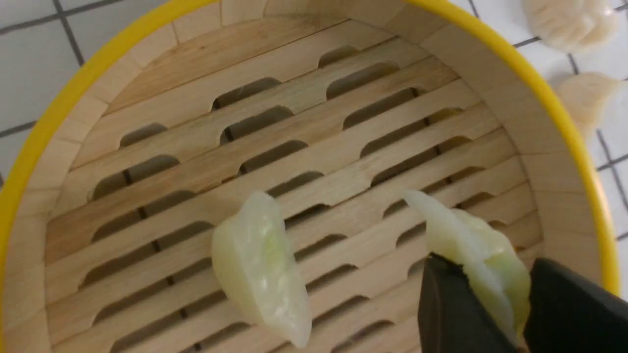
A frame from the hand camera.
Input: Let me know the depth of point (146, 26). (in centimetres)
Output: 16 cm
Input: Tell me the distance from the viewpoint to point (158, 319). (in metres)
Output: 0.18 m
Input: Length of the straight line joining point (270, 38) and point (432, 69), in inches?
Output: 3 in
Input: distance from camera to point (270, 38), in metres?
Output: 0.20 m
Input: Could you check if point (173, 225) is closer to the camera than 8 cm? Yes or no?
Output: no
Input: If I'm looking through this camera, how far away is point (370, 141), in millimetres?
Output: 205 mm
